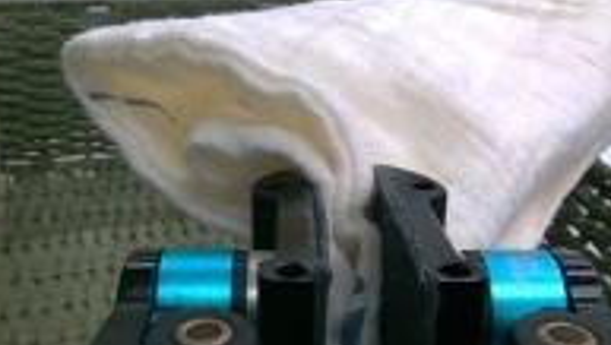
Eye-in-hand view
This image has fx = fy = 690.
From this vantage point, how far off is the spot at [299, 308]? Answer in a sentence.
In this image, the depth of the spot at [299, 308] is roughly 7.8cm.
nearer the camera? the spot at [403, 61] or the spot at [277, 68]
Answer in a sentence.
From the camera's viewpoint, the closer of the spot at [403, 61] and the spot at [277, 68] is the spot at [277, 68].
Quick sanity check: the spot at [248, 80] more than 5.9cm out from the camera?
Yes.
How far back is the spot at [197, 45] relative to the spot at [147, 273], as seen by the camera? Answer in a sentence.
From the viewpoint, the spot at [197, 45] is farther than the spot at [147, 273] by approximately 2.6cm.
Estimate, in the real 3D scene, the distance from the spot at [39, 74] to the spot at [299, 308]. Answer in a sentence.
The spot at [299, 308] lies at a distance from the spot at [39, 74] of about 39.0cm.
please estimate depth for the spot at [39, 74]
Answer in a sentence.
The spot at [39, 74] sits 42.3cm from the camera.
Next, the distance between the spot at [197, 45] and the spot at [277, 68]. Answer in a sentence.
Measured in 3D, the distance from the spot at [197, 45] to the spot at [277, 68] is 1.4cm.
